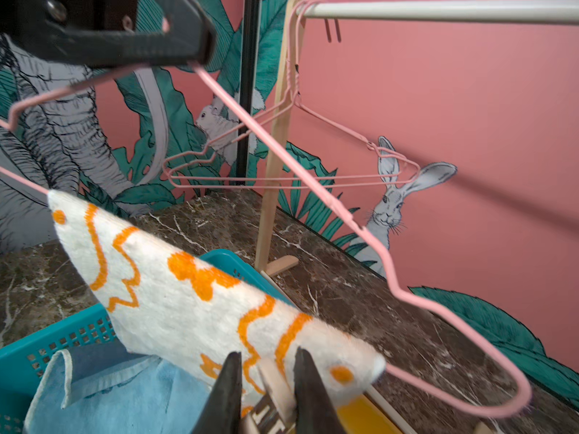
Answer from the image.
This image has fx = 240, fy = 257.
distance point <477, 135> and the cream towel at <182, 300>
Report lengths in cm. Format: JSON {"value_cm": 56.3}
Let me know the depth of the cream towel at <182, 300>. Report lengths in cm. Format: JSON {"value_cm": 16.6}
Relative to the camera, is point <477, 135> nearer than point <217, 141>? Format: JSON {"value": true}
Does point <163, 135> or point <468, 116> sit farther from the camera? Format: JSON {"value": "point <163, 135>"}
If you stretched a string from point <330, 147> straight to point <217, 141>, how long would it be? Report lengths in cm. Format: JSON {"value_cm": 37.9}
